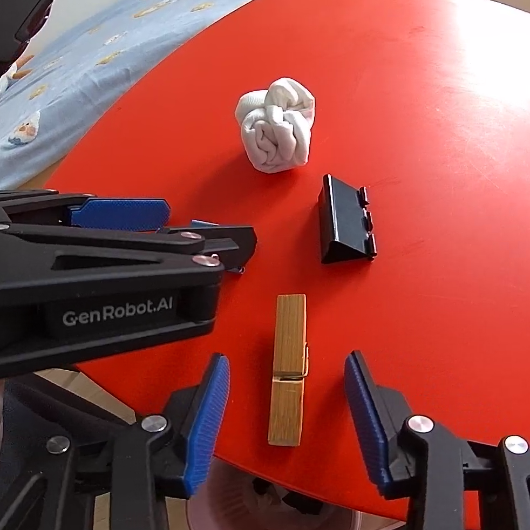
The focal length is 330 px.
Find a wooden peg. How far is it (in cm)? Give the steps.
Location: (291, 350)
Edge pixels: (273, 369), (307, 371)
Span in the image = √((307 − 273)² + (371 − 369)²) = 34 px
Actual span ≈ 1.3 cm
Distance from the camera = focal length × actual span ÷ span in the image = 330 × 1.3 ÷ 34 = 12.6 cm
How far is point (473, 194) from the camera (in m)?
0.158
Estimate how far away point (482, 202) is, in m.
0.154
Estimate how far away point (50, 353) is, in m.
0.051
